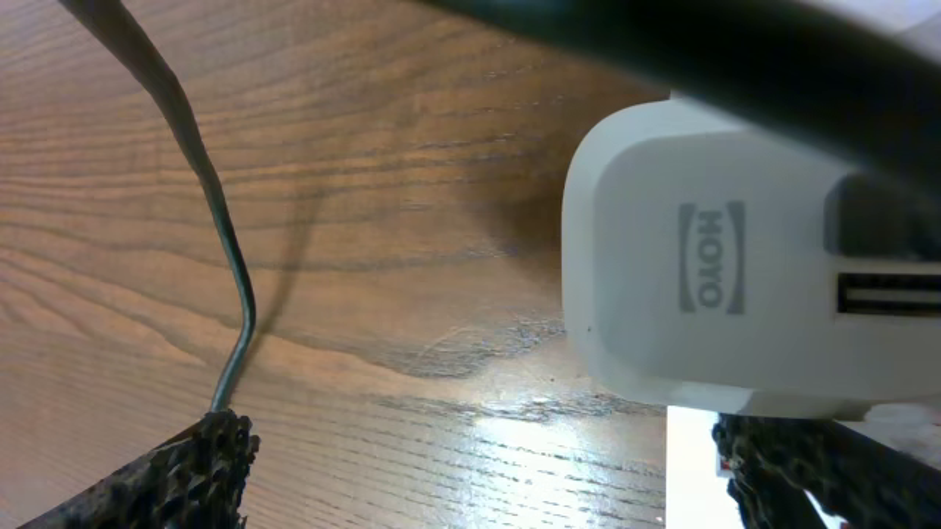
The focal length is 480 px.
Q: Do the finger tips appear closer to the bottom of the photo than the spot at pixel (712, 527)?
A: No.
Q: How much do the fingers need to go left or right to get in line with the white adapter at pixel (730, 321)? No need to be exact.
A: Right 0.04 metres.
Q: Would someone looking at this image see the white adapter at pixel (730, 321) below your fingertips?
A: No.
